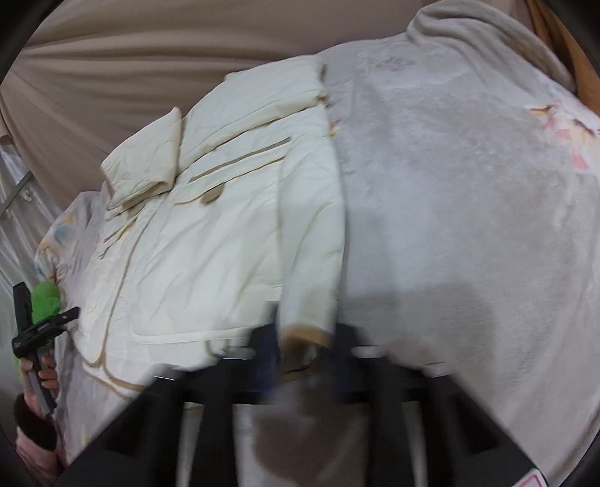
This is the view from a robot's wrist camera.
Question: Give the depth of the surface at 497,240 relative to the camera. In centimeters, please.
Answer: 10.6

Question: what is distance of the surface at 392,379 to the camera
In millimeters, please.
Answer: 63

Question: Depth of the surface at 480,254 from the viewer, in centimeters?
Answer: 10.8

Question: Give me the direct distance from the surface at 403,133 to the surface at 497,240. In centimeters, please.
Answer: 13.1

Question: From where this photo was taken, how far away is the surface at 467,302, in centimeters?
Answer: 9.9

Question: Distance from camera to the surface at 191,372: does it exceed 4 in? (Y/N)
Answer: N

